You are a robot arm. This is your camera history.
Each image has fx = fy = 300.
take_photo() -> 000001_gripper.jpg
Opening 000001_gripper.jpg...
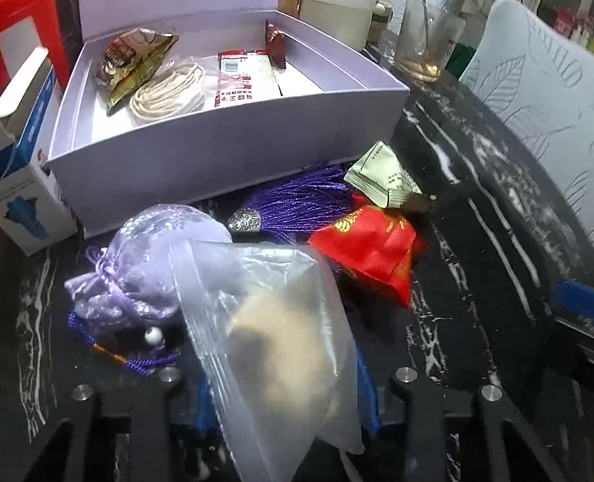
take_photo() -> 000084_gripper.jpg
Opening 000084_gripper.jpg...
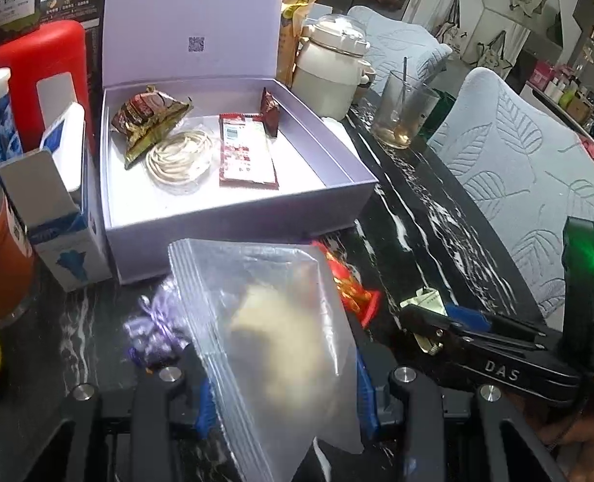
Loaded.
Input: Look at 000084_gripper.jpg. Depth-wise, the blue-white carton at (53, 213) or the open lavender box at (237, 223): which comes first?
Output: the blue-white carton
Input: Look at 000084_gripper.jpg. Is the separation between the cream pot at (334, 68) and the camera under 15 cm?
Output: no
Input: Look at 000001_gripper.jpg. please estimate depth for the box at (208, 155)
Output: 14.6 cm
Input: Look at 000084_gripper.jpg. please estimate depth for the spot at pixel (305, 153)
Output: 33.7 cm
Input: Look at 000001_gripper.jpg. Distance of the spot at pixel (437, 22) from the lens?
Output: 26.7 cm
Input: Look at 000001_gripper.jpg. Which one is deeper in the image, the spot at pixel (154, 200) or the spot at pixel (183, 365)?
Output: the spot at pixel (154, 200)
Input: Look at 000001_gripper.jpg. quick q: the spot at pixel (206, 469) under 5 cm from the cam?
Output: no
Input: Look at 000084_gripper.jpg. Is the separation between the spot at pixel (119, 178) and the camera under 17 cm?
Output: no
